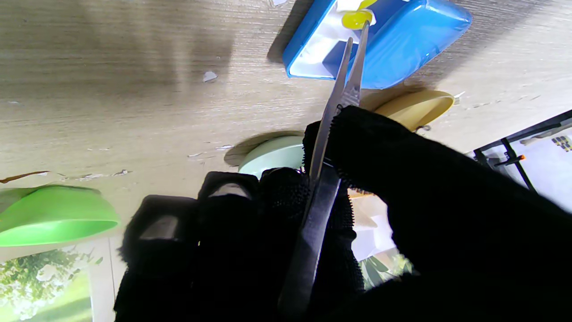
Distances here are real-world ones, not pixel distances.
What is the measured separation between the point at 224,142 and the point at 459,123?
402mm

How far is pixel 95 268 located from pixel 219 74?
0.584 meters

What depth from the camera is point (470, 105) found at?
1.105 ft

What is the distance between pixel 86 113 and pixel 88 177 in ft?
0.355

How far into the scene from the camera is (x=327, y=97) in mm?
203

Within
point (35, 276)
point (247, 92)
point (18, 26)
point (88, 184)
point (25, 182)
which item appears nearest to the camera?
point (18, 26)

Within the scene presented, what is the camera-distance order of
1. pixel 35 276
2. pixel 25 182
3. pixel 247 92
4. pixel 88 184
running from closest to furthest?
pixel 247 92
pixel 25 182
pixel 88 184
pixel 35 276

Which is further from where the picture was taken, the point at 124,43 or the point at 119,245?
the point at 119,245

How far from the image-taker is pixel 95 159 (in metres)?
0.195

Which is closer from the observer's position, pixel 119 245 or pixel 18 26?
pixel 18 26

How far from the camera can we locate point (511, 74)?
269mm

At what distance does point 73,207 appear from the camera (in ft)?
0.694

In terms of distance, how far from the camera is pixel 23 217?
0.190m

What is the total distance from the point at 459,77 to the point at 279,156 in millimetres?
199

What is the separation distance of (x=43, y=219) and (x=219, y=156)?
0.150 m

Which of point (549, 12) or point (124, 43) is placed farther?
point (549, 12)

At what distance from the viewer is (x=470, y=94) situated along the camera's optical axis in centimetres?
29.4

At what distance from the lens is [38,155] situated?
16.8 centimetres

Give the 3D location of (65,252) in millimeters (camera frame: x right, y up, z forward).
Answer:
(-446, -190, 507)

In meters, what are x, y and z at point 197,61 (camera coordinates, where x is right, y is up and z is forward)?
(-0.042, 0.054, 0.130)

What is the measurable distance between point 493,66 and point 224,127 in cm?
26.6

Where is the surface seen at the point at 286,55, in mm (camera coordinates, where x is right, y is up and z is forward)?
(5, 58, 133)

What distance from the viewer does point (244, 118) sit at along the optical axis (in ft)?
0.649
